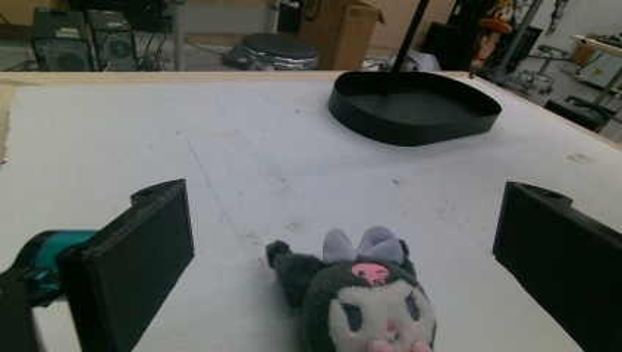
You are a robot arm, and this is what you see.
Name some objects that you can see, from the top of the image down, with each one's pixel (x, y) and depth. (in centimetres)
1. cardboard box: [341, 31]; 193.9 cm
2. black computer tower: [112, 35]; 135.3 cm
3. black computer tower: [60, 43]; 112.6 cm
4. round black stool: [269, 52]; 118.3 cm
5. round black stool: [552, 53]; 308.8 cm
6. cardboard box: [583, 56]; 300.4 cm
7. black oval tray: [408, 109]; 48.3 cm
8. black and white plush toy: [367, 298]; 14.5 cm

